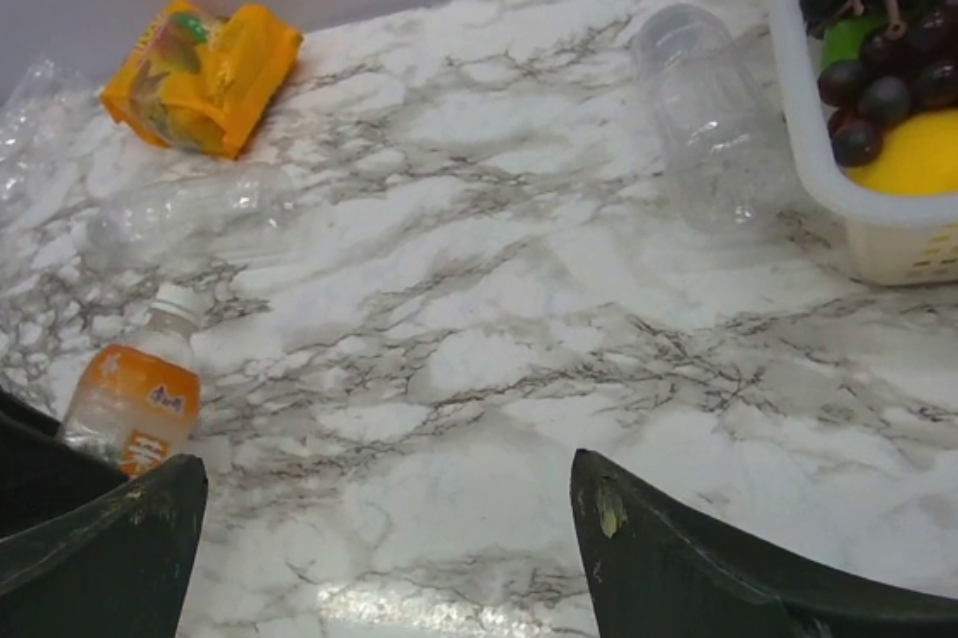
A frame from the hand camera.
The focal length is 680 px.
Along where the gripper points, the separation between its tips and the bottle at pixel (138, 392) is 15.0 centimeters.
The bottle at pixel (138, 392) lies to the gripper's left.
